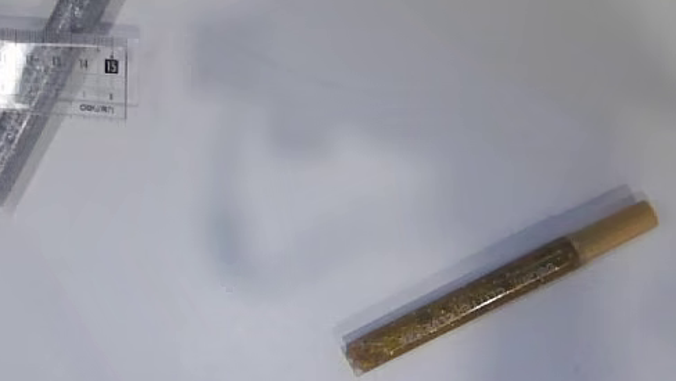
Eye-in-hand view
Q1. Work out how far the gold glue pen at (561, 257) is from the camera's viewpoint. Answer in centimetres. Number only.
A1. 26.3

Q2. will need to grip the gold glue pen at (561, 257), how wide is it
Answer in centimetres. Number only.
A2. 1.4

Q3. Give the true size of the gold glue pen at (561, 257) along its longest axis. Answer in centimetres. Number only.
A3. 12.9

